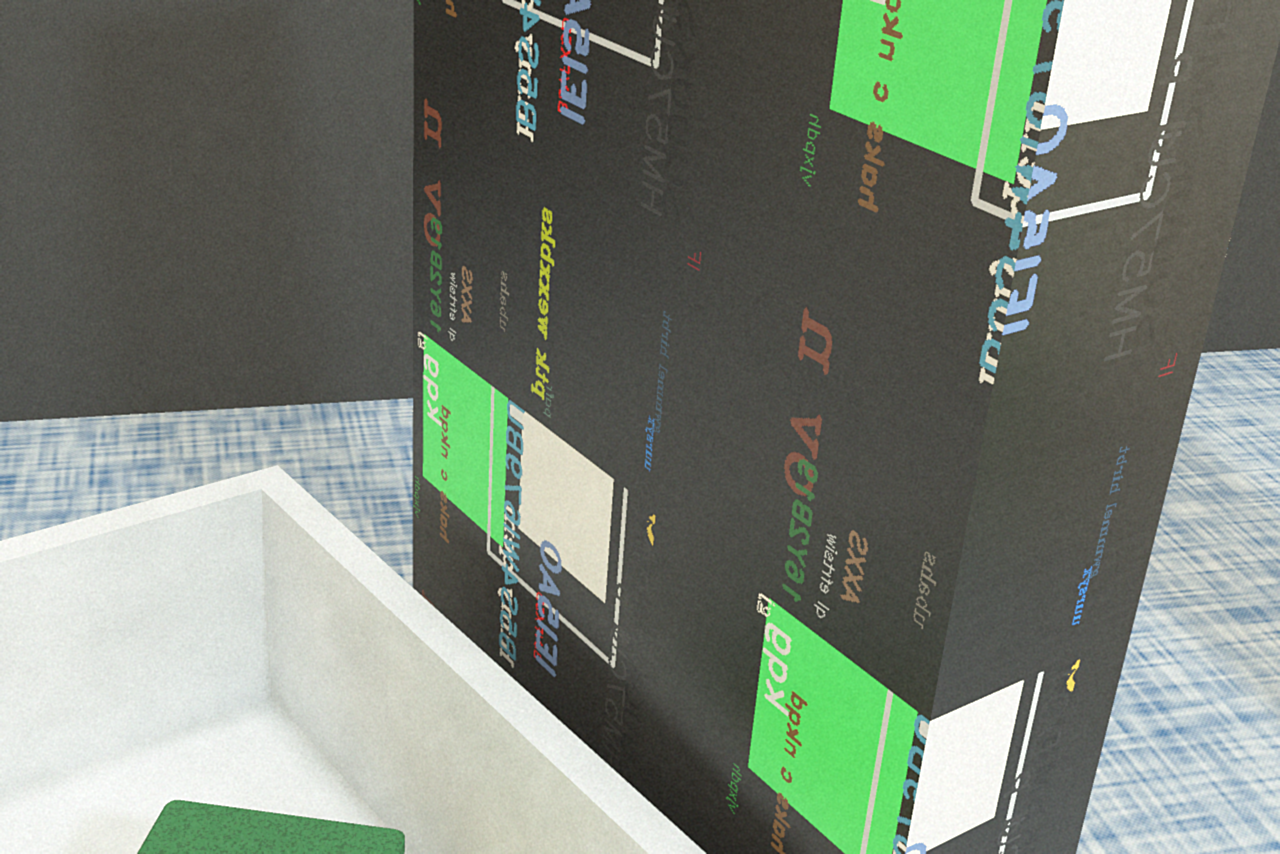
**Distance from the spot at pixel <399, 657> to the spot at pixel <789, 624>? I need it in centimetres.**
13.4cm

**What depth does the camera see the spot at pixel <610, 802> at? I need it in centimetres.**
34.5cm

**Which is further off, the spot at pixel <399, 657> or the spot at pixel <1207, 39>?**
The spot at pixel <399, 657>

